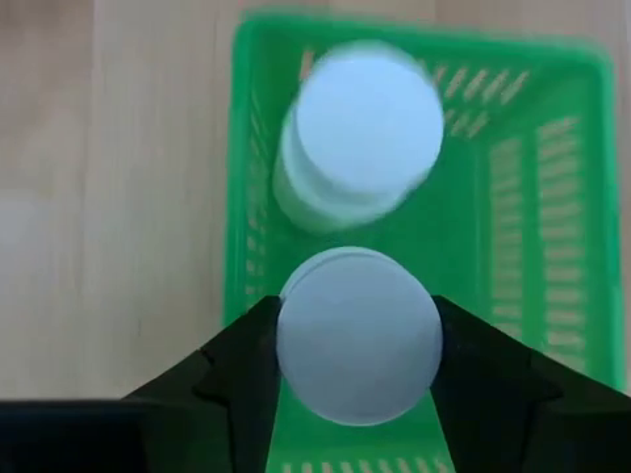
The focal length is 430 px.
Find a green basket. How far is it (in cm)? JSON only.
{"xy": [502, 231], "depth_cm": 17.1}
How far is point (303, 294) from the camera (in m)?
0.087
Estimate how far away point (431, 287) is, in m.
0.173
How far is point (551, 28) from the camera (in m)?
0.192
